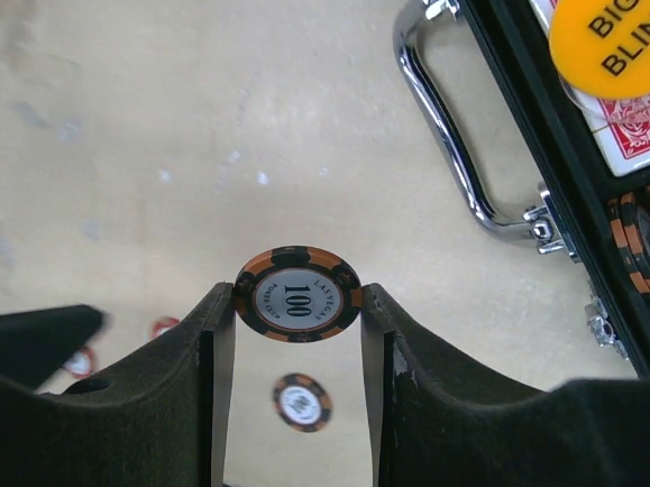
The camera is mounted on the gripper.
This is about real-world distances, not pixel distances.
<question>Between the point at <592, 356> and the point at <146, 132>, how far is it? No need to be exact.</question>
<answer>roughly 0.27 m</answer>
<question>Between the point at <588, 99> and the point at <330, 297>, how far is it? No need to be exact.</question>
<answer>roughly 0.12 m</answer>
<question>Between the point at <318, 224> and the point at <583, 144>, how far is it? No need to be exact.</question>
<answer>roughly 0.13 m</answer>
